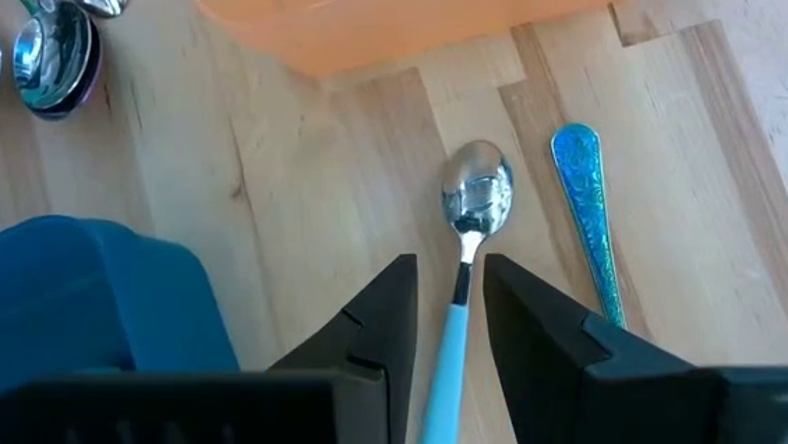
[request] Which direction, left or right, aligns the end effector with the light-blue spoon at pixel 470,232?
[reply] right
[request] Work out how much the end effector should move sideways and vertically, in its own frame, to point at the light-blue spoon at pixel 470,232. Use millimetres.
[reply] right: 11 millimeters and down: 23 millimeters
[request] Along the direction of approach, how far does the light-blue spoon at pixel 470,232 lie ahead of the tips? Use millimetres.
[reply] 77 millimeters
